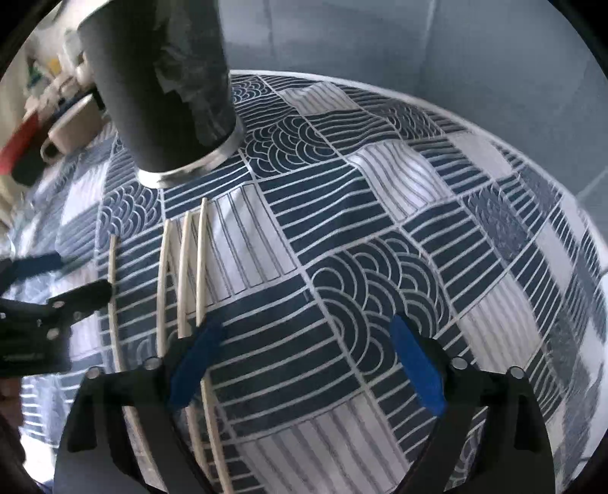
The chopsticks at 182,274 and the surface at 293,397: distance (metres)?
0.099

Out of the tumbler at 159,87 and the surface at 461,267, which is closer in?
tumbler at 159,87

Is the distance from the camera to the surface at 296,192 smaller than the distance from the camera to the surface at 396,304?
No.

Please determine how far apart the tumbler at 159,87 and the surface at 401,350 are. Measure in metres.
0.203

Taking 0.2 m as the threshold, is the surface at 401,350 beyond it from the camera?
No.

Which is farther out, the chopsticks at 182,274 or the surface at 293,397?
chopsticks at 182,274

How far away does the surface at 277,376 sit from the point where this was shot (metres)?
0.109

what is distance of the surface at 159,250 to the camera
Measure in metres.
0.142

